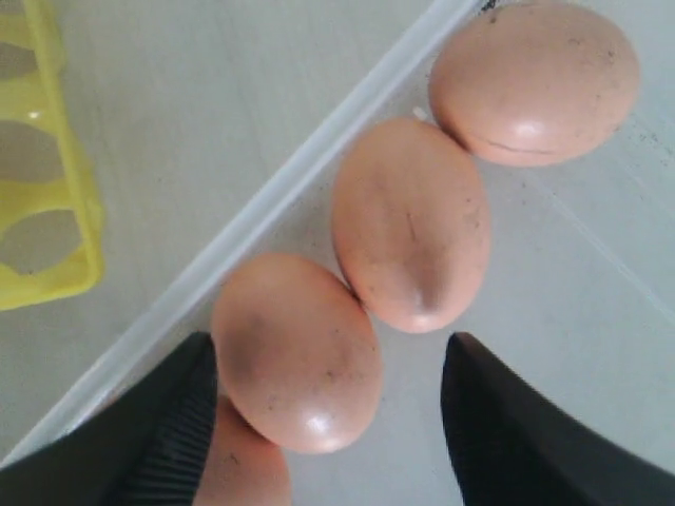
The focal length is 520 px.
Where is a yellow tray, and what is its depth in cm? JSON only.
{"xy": [32, 97], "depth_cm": 15.7}
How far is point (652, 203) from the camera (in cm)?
17.7
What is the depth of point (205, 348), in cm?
10.6
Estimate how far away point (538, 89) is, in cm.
12.5
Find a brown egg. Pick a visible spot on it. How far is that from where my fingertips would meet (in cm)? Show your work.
Where the fingertips would meet: at (333, 369), depth ≈ 12.0 cm
Brown egg: at (411, 215), depth ≈ 12.5 cm
Ahead = object depth - fingertip depth = 12.5 - 12.0 = 0.5 cm
Right of the fingertips ≈ 1.9 cm
Down from the fingertips ≈ -3.6 cm
Total distance = √(ahead² + right² + down²) = √(0.5² + 1.9² + (-3.6)²) = 4.1 cm
